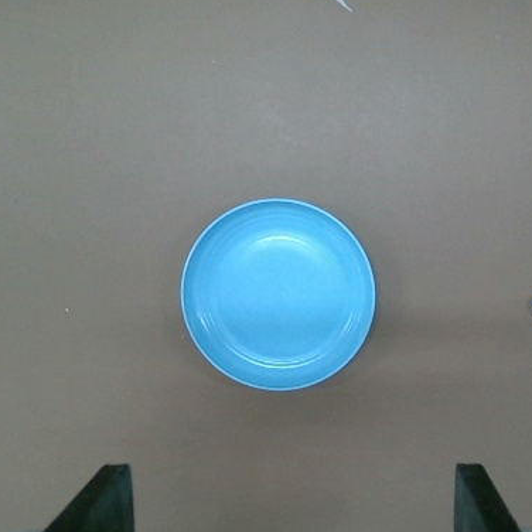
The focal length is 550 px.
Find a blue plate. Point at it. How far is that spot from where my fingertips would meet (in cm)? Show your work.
Where the fingertips would meet: pixel (295, 476), depth: about 16.4 cm
Blue plate: pixel (276, 283), depth: about 57.7 cm
Ahead = object depth - fingertip depth = 57.7 - 16.4 = 41.3 cm
Right of the fingertips: about -4.5 cm
Down from the fingertips: about -4.7 cm
Straight-line distance = sqrt(ahead^2 + right^2 + down^2) = sqrt(41.3^2 + (-4.5)^2 + (-4.7)^2) = 41.8 cm
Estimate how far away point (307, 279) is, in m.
0.576
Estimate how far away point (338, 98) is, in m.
0.560
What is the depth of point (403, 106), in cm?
56.1
